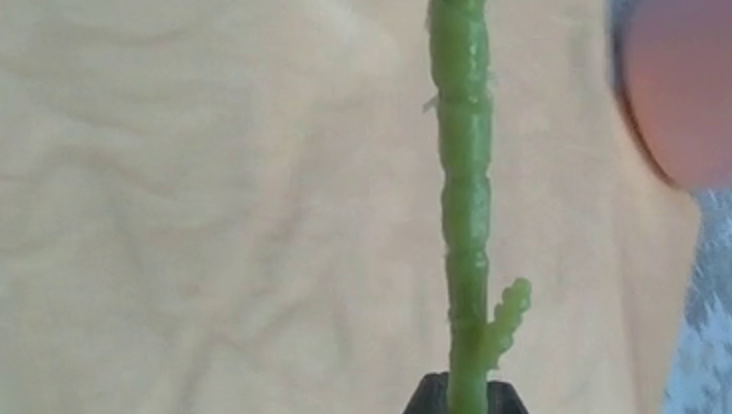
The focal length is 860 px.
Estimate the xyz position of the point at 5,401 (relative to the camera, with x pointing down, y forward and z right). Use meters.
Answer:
(0.045, 0.207, -0.082)

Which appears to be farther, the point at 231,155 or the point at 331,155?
the point at 331,155

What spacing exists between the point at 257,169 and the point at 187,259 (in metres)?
0.04

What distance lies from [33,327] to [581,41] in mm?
263

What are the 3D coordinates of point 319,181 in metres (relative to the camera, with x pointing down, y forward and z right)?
(-0.008, 0.290, -0.014)

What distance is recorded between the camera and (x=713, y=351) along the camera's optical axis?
0.49 meters

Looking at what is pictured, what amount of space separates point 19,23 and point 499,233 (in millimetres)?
177

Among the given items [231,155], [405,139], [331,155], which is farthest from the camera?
[405,139]

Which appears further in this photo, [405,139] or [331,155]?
[405,139]

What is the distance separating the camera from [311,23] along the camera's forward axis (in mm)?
303

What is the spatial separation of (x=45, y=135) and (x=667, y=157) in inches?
13.12

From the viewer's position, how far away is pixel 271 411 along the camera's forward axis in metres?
0.26

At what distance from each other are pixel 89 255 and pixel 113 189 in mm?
20

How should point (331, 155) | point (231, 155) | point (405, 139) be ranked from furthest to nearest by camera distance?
point (405, 139), point (331, 155), point (231, 155)

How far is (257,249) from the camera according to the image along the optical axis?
0.879 feet

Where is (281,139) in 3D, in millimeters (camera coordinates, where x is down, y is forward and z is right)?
(-21, 284, -26)

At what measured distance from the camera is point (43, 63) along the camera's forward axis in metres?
0.23

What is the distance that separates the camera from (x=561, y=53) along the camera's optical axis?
37.5 centimetres

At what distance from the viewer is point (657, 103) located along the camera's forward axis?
444 millimetres

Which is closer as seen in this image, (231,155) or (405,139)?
(231,155)

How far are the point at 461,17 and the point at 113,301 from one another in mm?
165

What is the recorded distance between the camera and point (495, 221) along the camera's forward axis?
331mm

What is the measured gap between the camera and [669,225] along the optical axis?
0.47 meters
